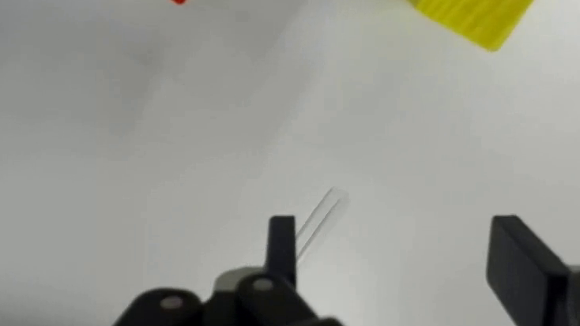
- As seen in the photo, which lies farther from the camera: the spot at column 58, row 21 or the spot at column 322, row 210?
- the spot at column 322, row 210
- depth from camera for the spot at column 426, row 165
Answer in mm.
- 250 millimeters
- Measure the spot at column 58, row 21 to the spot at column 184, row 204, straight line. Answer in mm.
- 90 millimeters
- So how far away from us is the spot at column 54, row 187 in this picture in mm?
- 247 millimeters
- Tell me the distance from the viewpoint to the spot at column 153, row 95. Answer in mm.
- 228 millimeters
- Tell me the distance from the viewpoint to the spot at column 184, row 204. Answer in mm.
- 255 millimeters
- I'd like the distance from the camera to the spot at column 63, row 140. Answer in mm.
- 236 millimeters
